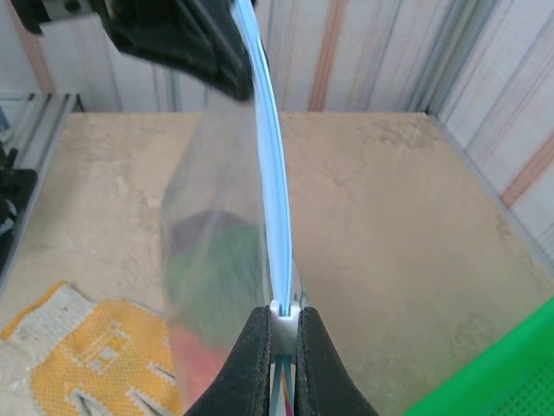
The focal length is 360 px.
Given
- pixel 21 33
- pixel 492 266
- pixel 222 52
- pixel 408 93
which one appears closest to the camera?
pixel 222 52

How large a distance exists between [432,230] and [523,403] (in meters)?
0.239

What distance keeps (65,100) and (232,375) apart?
751 mm

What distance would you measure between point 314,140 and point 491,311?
0.386 m

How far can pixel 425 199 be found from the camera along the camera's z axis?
58.9 centimetres

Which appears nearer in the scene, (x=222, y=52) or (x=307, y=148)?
(x=222, y=52)

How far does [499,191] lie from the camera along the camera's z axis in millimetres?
639

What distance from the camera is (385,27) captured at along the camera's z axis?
68.2 cm

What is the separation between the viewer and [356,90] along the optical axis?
2.537ft

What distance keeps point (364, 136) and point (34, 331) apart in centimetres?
58.6

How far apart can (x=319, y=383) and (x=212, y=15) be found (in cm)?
9.9

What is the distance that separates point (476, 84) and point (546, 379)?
0.522 m

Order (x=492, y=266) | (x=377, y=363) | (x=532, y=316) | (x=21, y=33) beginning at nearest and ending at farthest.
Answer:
1. (x=532, y=316)
2. (x=377, y=363)
3. (x=492, y=266)
4. (x=21, y=33)

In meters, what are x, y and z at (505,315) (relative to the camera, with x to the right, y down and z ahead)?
(0.292, 0.138, 0.457)

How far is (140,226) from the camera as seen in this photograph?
1.608 ft

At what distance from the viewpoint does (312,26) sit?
0.660 m

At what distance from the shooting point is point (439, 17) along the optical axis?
2.235 feet

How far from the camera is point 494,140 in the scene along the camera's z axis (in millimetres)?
649

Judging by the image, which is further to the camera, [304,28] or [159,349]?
[304,28]

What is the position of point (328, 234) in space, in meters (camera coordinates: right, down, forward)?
(0.073, 0.037, 0.516)

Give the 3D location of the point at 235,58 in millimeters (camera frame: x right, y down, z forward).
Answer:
(-12, -43, 103)

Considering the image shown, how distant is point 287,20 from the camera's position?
0.645m

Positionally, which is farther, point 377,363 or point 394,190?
point 394,190
